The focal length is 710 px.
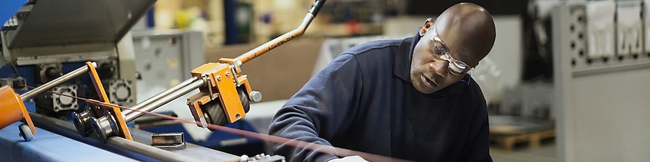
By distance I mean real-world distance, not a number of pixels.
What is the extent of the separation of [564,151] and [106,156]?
2381mm

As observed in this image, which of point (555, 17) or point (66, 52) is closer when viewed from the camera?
point (66, 52)

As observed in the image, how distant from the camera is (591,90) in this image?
3316mm

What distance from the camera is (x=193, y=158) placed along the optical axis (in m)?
1.37

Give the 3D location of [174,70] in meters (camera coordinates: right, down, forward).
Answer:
(-0.75, -0.05, 3.52)

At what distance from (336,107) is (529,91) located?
15.4 ft

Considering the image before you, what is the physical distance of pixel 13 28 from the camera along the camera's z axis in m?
2.08

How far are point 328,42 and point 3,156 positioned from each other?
9.78ft

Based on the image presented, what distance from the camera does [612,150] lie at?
340cm

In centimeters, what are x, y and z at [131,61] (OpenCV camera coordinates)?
(-68, -7, 249)

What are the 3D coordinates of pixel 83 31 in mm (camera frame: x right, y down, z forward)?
(-789, -163, 2320)

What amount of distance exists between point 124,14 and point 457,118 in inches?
43.5

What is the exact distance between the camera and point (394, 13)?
26.0 feet

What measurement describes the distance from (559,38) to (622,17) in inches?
15.7

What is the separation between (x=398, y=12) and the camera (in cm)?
777

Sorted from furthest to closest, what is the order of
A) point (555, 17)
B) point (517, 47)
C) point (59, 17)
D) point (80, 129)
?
point (517, 47) > point (555, 17) > point (59, 17) > point (80, 129)

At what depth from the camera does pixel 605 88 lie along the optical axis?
10.9 ft

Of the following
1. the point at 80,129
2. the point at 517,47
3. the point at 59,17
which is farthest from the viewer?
the point at 517,47

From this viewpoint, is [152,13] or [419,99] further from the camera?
[152,13]

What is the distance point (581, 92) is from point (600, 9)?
0.39 metres

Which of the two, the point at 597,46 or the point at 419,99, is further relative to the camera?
the point at 597,46

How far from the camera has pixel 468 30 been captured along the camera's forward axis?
1607 millimetres

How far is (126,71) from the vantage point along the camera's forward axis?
246cm
